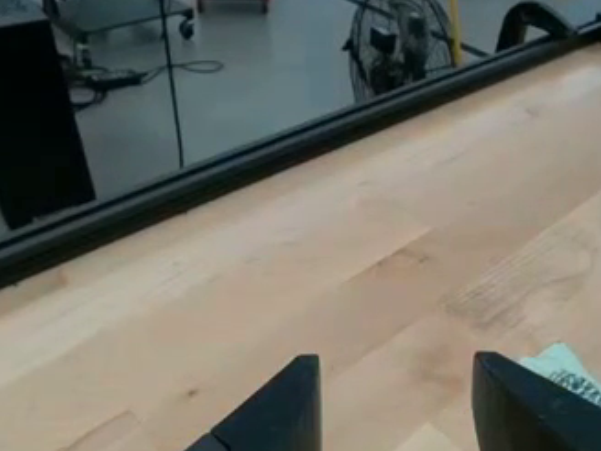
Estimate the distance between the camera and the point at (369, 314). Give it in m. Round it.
0.3 meters

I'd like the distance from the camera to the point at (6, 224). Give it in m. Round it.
1.7 meters

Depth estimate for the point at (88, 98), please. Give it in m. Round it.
2.4 meters

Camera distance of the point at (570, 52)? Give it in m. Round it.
0.6 meters

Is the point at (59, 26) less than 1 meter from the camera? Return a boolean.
False

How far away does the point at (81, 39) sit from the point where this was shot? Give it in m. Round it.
2.7 meters

